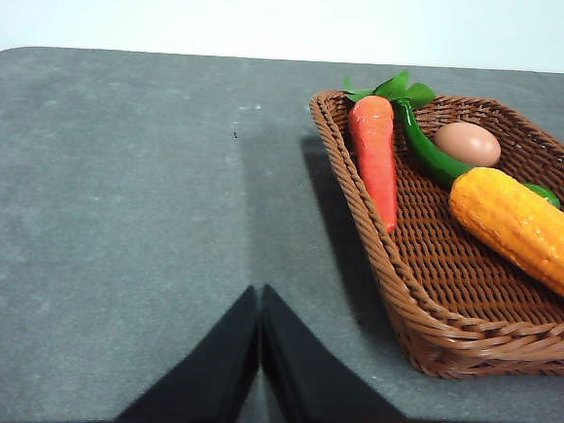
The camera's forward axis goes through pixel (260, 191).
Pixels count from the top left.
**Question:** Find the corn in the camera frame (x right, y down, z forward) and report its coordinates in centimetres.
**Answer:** (16.2, 1.5, 29.5)

